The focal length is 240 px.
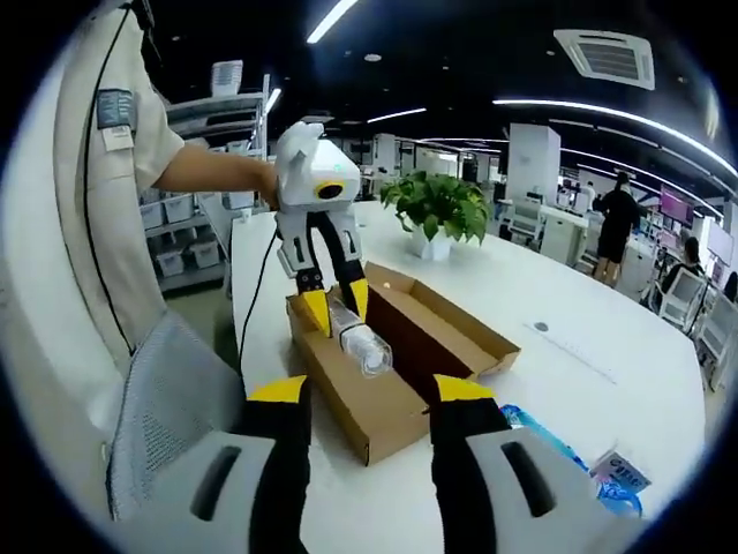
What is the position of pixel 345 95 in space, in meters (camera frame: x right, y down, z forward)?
(-0.501, -3.670, 4.030)

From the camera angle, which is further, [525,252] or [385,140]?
[385,140]

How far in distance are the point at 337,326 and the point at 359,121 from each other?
6816mm

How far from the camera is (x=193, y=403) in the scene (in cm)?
20.7

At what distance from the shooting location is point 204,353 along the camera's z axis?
285mm

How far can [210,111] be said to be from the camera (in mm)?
1610

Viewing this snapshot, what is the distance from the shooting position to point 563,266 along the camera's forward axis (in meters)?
0.81

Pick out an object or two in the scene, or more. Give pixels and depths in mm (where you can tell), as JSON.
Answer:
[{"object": "box", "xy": [369, 404]}, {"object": "bottle", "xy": [359, 337], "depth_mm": 195}, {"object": "potted plant", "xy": [444, 208], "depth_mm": 695}]

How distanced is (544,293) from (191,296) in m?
2.72

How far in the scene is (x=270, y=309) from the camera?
20.67 inches

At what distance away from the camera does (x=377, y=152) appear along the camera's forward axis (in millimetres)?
5893

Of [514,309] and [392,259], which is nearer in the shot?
[514,309]

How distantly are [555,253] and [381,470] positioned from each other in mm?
3209

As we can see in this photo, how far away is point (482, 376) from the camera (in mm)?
351

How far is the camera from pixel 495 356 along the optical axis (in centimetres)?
37.5

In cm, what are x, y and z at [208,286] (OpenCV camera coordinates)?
(-170.0, 14.7, 215.3)

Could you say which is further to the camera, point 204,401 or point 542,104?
point 542,104

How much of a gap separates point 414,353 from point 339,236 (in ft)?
0.70
